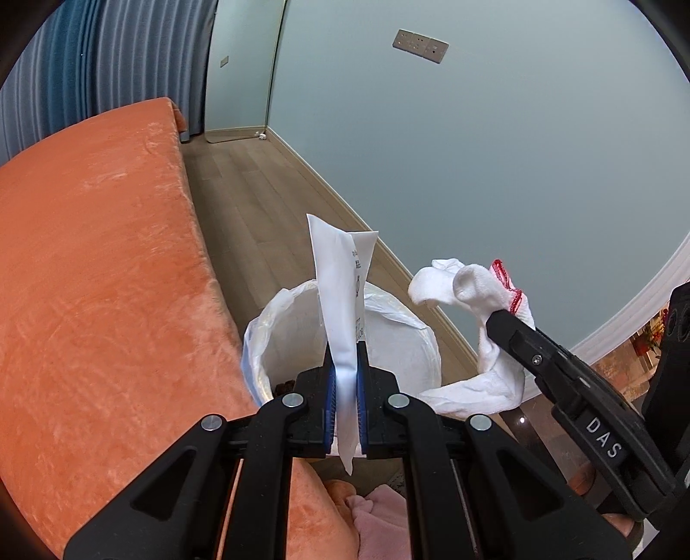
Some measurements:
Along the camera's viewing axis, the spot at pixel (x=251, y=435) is 6 centimeters out.
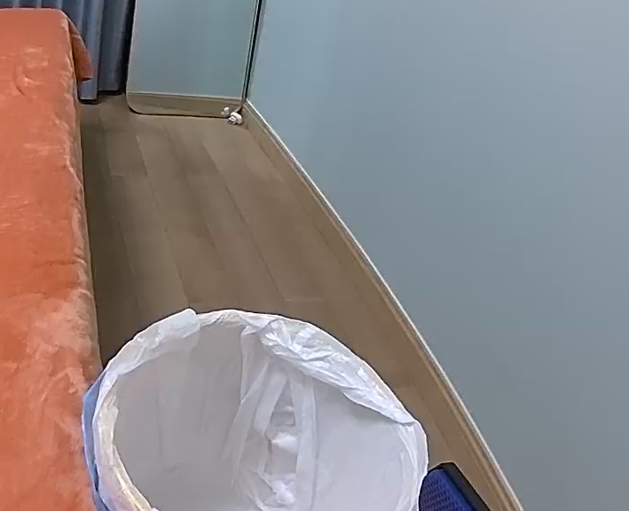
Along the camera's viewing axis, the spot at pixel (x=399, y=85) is 135 centimeters out.
